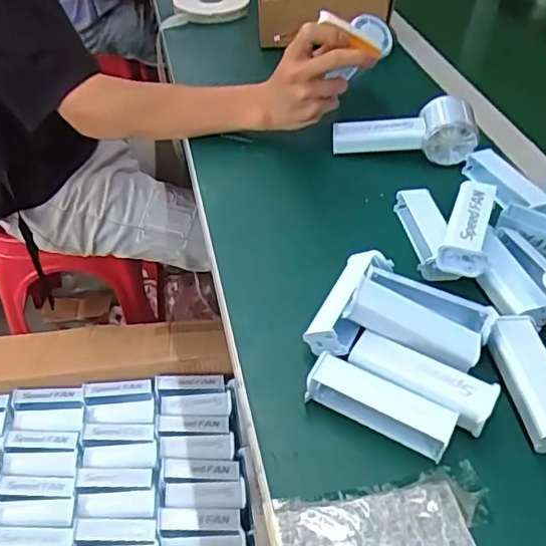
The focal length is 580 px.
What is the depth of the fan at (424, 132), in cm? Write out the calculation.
Endpoints: (332, 131), (478, 131)
Actual size ~ 16.3 cm
Size in the image = 478 - 332 = 146 px
Distance = focal length * actual size / size in the image = 580 * 16.3 / 146 = 64.8 cm
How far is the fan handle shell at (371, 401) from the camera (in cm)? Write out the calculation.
Endpoints: (308, 373), (450, 439)
Actual size ~ 11.3 cm
Size in the image = sqrt((450 - 308)**2 + (439 - 373)**2) = 157 px
Distance = focal length * actual size / size in the image = 580 * 11.3 / 157 = 41.7 cm
